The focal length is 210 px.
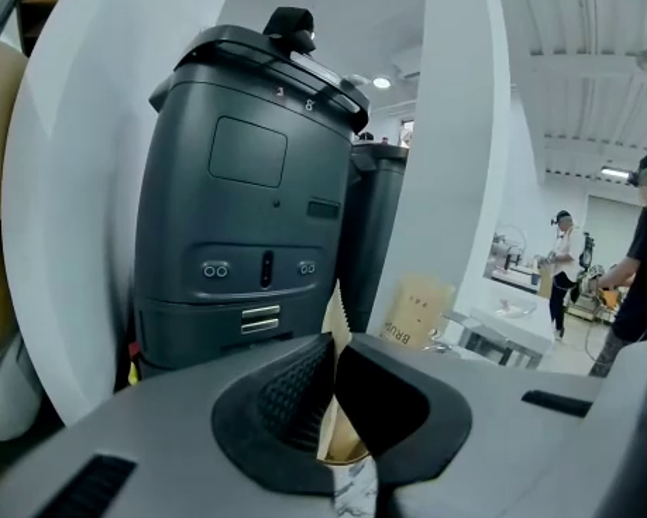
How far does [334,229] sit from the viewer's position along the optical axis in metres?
0.608

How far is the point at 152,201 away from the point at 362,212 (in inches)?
30.00

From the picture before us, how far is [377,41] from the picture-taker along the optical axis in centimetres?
361.3

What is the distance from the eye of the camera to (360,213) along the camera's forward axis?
911 mm

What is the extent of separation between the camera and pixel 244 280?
0.476m

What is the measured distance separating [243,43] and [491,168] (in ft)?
1.951

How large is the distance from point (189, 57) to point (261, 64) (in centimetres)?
15.2

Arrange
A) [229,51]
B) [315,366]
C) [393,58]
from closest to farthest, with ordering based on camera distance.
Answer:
[315,366]
[229,51]
[393,58]

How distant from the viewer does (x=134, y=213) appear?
0.755 metres

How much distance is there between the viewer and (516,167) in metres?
3.688

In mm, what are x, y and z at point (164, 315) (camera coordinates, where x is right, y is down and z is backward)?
(-342, 130, -400)

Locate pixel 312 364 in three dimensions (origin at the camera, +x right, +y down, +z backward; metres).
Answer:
(-0.005, 0.048, -0.094)

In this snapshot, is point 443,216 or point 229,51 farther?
point 443,216

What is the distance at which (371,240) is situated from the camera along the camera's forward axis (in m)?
0.915

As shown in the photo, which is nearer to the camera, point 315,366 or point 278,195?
point 315,366

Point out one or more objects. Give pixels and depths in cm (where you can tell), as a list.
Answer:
- cardboard box [420,315]
- grey bin [253,201]: 43.2 cm

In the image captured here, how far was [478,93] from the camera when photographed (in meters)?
0.366

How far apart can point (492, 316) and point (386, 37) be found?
20.764ft
